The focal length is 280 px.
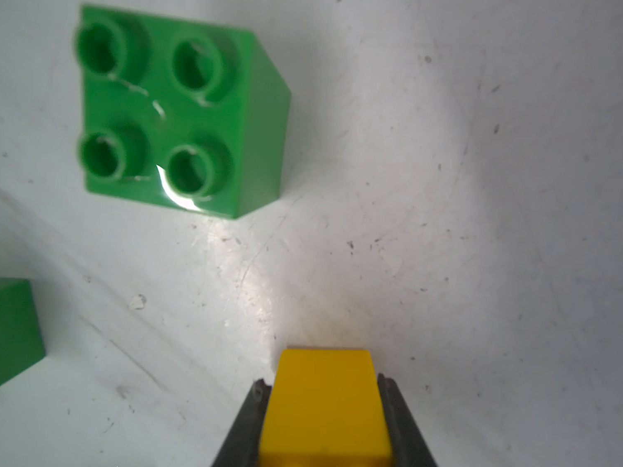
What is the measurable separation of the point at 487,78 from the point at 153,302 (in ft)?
0.42

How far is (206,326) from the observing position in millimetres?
103

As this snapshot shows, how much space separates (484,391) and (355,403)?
2.15 inches

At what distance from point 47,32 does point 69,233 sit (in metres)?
0.06

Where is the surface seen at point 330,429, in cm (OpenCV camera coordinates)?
(0.5, 4.6, 6.9)

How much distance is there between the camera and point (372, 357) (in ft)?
0.32

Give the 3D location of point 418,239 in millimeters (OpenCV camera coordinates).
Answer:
(35, 2, 88)

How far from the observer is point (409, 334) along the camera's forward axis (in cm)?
9.5

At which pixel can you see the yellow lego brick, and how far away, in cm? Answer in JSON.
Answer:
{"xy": [325, 402], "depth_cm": 7.6}

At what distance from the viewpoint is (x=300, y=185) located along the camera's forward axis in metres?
0.09

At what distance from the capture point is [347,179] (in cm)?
8.7

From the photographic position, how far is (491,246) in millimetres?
87

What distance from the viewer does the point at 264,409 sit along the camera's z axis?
0.274 ft

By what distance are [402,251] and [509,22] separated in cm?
6.5

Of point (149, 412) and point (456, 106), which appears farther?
point (149, 412)

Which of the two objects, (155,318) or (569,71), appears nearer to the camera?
(569,71)

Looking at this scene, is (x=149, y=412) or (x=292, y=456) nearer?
(x=292, y=456)

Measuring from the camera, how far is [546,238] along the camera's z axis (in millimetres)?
84
